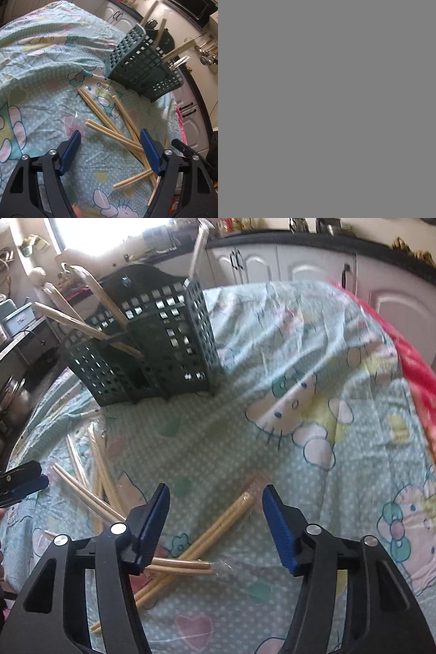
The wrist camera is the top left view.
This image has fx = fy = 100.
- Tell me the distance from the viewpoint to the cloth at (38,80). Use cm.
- ~11.1 centimetres
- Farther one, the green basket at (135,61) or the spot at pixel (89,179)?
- The green basket at (135,61)
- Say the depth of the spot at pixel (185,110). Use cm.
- ~63.0 centimetres
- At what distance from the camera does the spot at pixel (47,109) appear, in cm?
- ~11.1 centimetres
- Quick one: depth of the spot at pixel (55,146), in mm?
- ~100 millimetres
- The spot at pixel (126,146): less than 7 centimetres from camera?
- No
